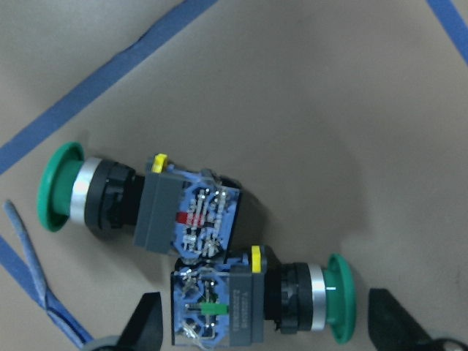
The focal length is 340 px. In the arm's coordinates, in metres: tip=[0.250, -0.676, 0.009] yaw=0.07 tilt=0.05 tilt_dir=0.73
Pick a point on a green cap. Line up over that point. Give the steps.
Green cap: at (61, 172)
Where the gripper would land: (262, 298)
Gap right in the image ≈ -0.081 m
Gap up in the image ≈ 0.063 m
Image right, in the arm's axes = (cos(yaw), sin(yaw)) = (cos(0.07), sin(0.07)) = (0.998, 0.070)
Image up, in the arm's axes = (-sin(yaw), cos(yaw)) = (-0.070, 0.998)
Move = gap right · image right + gap up · image up = -0.081 · (0.998, 0.070) + 0.063 · (-0.070, 0.998) = (-0.085, 0.057) m
Target = tip + move = (0.250, -0.676) + (-0.085, 0.057) = (0.165, -0.619) m
Length of the move = √((-0.085)² + 0.057²) = 0.102 m
Lined up to begin with (within 0.02 m)? 0.102 ≥ 0.02, so no
